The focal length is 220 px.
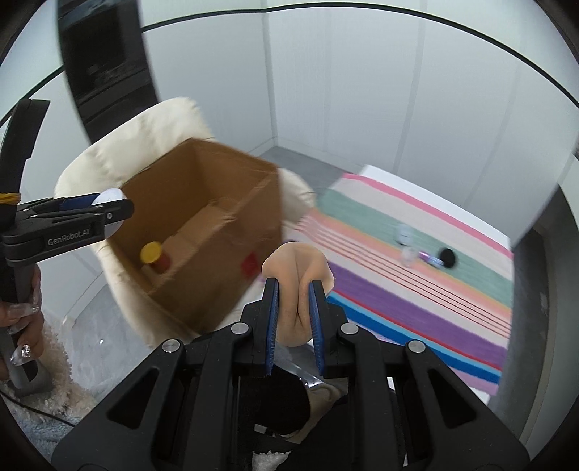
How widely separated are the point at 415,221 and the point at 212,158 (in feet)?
1.700

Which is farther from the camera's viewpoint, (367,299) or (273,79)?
(273,79)

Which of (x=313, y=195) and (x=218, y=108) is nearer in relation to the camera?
(x=313, y=195)

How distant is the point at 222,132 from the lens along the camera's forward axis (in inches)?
46.05

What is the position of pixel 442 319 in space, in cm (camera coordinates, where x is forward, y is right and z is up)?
(34.0, 29.9, -17.9)

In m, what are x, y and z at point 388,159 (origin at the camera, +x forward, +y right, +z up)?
(1.117, 0.543, 0.385)

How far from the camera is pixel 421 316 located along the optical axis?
352mm

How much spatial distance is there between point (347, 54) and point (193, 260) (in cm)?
114.0

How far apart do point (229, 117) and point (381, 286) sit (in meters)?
1.193

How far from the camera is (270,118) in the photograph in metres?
1.423

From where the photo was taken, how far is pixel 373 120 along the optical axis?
102.3 cm

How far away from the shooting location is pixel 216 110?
41.46 inches

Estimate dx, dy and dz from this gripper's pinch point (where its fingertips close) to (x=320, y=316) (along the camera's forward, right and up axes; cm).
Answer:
(-4.6, 1.1, 0.2)

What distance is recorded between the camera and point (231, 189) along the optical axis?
0.526 metres

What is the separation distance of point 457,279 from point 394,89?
89.9 cm

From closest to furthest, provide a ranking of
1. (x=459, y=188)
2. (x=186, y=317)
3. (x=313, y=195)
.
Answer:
(x=186, y=317) → (x=313, y=195) → (x=459, y=188)

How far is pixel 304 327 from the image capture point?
127mm

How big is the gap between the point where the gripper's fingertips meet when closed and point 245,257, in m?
0.266

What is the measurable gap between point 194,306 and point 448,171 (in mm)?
1204

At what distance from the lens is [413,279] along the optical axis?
0.403 meters

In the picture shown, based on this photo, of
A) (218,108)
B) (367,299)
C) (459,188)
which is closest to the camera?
(367,299)

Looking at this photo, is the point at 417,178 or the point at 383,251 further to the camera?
the point at 417,178

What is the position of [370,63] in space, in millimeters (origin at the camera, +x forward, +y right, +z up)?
(799, 382, 791)

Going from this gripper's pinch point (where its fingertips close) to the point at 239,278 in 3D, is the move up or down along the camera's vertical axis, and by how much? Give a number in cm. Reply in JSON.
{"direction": "down", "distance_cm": 5.4}

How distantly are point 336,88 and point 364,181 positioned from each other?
74.6cm

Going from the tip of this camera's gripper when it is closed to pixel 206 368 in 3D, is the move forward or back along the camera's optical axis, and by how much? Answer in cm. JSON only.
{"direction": "back", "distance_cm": 7.5}

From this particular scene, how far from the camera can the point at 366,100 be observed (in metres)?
0.963
